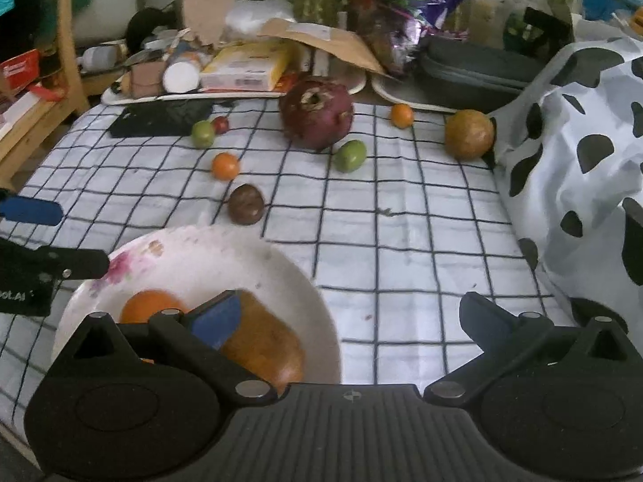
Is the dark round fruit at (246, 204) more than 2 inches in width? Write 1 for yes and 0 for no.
0
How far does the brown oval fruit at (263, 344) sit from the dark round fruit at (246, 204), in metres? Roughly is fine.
approximately 0.13 metres
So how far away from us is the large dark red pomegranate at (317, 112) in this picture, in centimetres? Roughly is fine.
approximately 30 centimetres
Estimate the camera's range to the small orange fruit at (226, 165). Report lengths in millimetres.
approximately 297 millimetres
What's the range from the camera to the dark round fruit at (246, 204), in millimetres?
approximately 265 millimetres
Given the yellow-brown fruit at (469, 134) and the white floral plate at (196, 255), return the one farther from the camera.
the yellow-brown fruit
